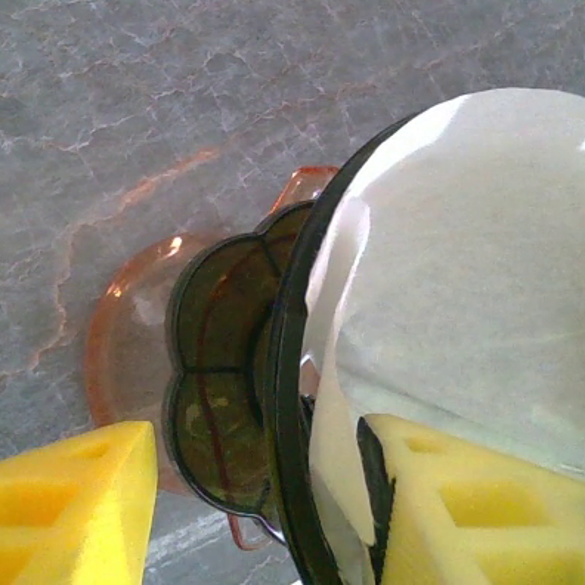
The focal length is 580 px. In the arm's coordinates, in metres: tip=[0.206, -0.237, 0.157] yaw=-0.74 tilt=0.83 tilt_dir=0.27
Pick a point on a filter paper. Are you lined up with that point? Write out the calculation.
Filter paper: at (492, 276)
Where the gripper would land if it went straight down: (255, 447)
Gap right in the picture ≈ 0.054 m
Gap up in the picture ≈ 0.031 m
Picture right, in the arm's axes = (cos(yaw), sin(yaw)) = (cos(-0.74), sin(-0.74)) = (0.738, -0.674)
Picture up, in the arm's axes = (-sin(yaw), cos(yaw)) = (0.674, 0.738)
Move = gap right × picture right + gap up × picture up = 0.054 × (0.738, -0.674) + 0.031 × (0.674, 0.738) = (0.061, -0.014) m
New position = tip + move = (0.206, -0.237) + (0.061, -0.014) = (0.267, -0.251) m
Length of the move = √(0.061² + (-0.014)²) = 0.063 m
Lined up (within 0.02 m)? 0.063 ≥ 0.02, so no
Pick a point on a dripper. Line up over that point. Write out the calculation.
Dripper: at (228, 365)
Where the gripper would land if it went straight down: (255, 447)
Gap right in the picture ≈ 0.023 m (as if seen from straight overhead; perspective puts the point's pixel left of the landing spot)
Gap up in the picture ≈ 0.013 m
Picture right, in the arm's axes = (cos(yaw), sin(yaw)) = (cos(-0.74), sin(-0.74)) = (0.738, -0.674)
Picture up, in the arm's axes = (-sin(yaw), cos(yaw)) = (0.674, 0.738)
Move = gap right × picture right + gap up × picture up = 0.023 × (0.738, -0.674) + 0.013 × (0.674, 0.738) = (0.026, -0.006) m
New position = tip + move = (0.206, -0.237) + (0.026, -0.006) = (0.232, -0.243) m
Length of the move = √(0.026² + (-0.006)²) = 0.027 m
Lined up already (within 0.02 m)? 0.027 ≥ 0.02, so no
